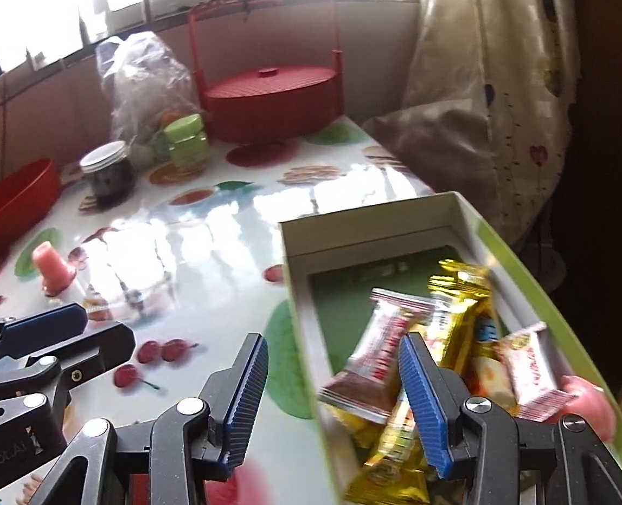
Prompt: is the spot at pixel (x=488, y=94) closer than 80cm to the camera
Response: yes

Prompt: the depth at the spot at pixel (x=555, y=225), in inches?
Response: 28.0in

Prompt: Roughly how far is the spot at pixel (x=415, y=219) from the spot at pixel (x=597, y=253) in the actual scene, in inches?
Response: 29.9in

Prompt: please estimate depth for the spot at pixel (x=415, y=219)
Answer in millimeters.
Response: 260mm

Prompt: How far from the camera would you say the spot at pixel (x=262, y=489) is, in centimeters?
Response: 14.0cm

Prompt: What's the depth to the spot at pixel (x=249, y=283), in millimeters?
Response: 250mm

